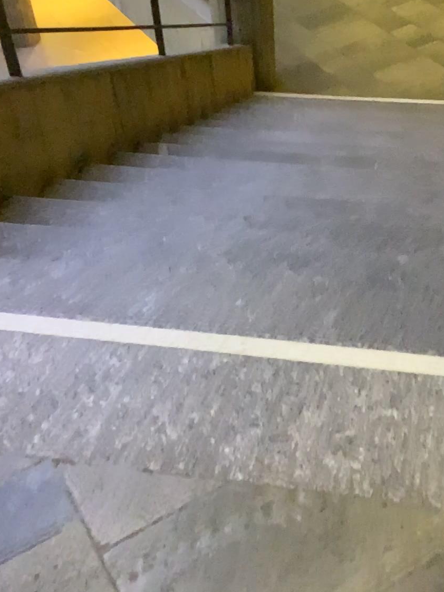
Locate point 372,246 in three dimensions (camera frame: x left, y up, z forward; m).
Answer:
(-0.45, 0.15, 2.47)

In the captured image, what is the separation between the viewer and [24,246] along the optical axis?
97.6 inches

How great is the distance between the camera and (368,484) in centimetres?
146

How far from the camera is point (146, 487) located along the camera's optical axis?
58.9 inches

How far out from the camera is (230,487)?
148 cm

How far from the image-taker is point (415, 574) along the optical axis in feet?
4.39

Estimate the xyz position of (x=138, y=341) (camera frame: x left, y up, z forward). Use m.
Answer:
(0.17, -0.09, 1.75)

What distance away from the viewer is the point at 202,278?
2243 mm

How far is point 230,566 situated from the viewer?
1375mm

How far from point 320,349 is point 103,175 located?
2.00 metres

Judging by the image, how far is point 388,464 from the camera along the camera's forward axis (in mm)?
1485

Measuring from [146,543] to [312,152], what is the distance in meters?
2.92

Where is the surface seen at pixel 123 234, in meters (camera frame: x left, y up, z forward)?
(0.31, 0.19, 2.64)

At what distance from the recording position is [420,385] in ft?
5.33

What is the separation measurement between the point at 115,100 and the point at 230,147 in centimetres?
61
